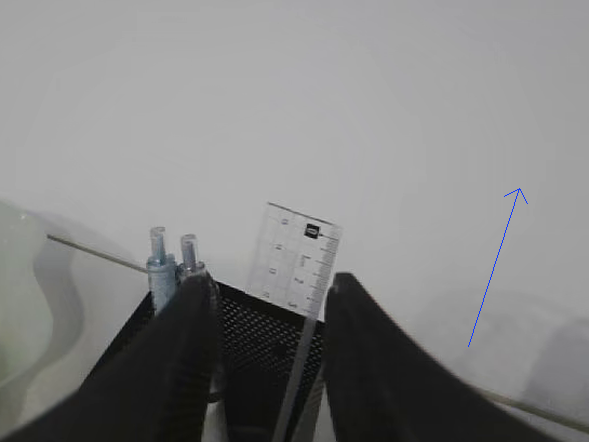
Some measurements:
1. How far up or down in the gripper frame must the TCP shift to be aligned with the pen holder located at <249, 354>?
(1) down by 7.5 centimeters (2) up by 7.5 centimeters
1
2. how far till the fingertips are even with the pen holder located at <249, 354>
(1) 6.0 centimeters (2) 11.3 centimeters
1
